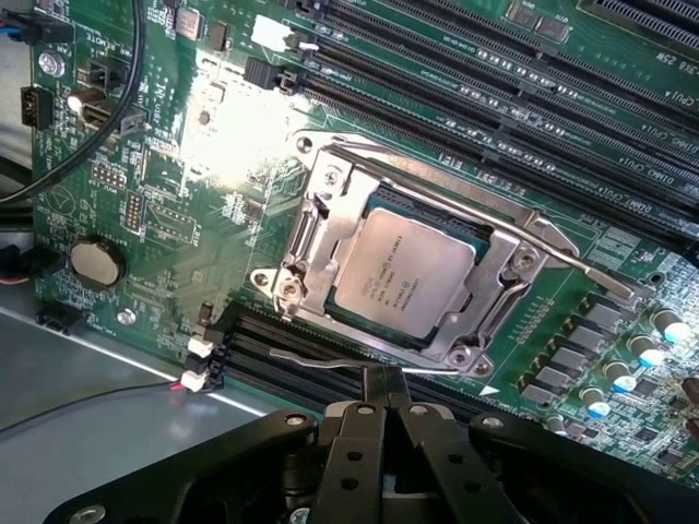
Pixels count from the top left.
Q1. Depth of the cpu at (x=403, y=278) from the viewer? Use metres. Format: JSON
A1. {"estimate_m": 0.148}

Q2. Estimate depth: pixel (x=272, y=36). Use metres. Format: JSON
A2. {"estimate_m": 0.110}

Q3. What's the camera's distance to pixel (x=661, y=360)? Use metres. Format: JSON
A3. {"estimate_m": 0.148}

Q4. Tell me the distance from the viewpoint to pixel (x=104, y=228). Use metres. Format: JSON
A4. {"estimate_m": 0.168}

Q5. pixel (x=607, y=437) further from lens than pixel (x=323, y=19)
Format: JSON
A5. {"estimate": true}

Q6. what is distance of pixel (x=440, y=215) to the camera
Use metres. Format: JSON
A6. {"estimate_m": 0.141}

Q7. Next, the distance between the cpu at (x=403, y=278) and pixel (x=455, y=354). Use metres. Format: JSON
A7. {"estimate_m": 0.038}

Q8. So how far away from us is pixel (x=455, y=354) in this picture? Use metres. Format: JSON
A8. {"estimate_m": 0.161}

